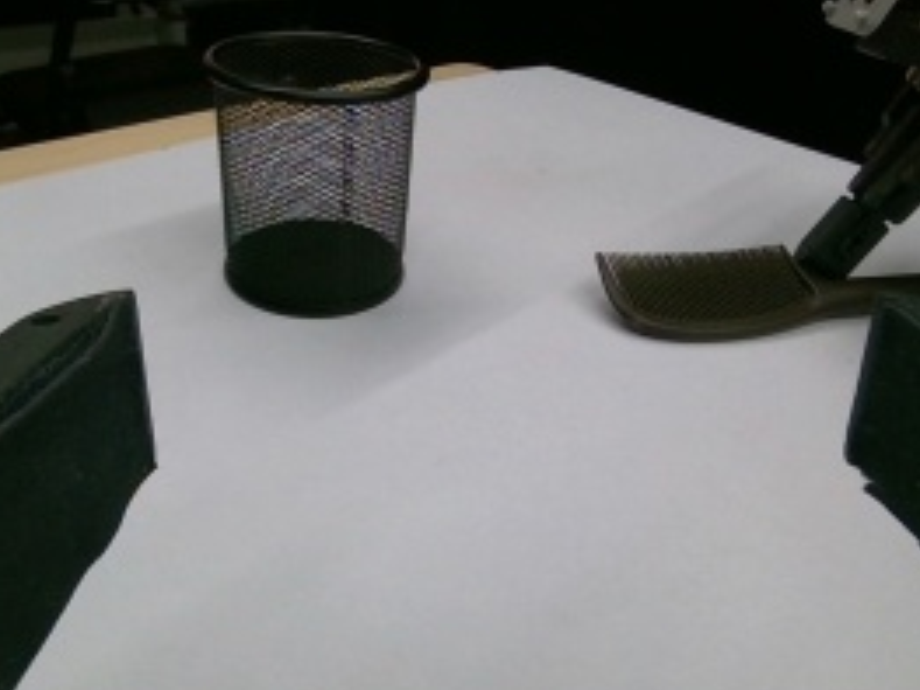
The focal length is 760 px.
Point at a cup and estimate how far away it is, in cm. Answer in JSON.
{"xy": [309, 201], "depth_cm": 29.8}
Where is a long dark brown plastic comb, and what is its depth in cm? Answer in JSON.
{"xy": [732, 295], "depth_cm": 36.0}
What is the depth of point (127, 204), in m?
0.399
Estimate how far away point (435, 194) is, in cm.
44.8
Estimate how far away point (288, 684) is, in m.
0.191
